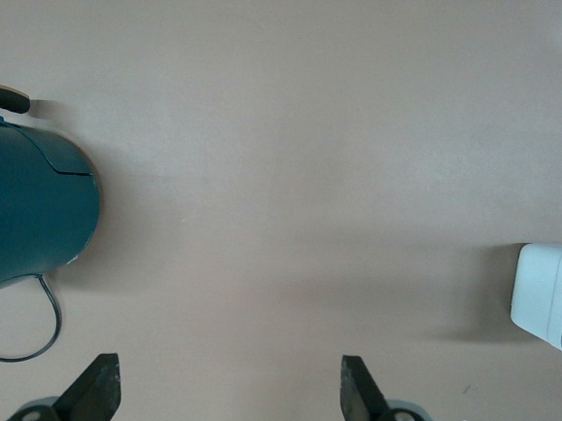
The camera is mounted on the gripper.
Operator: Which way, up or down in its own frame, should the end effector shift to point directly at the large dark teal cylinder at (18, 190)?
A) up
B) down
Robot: A) up
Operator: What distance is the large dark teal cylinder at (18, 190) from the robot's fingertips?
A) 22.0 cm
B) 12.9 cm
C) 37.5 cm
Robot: C) 37.5 cm
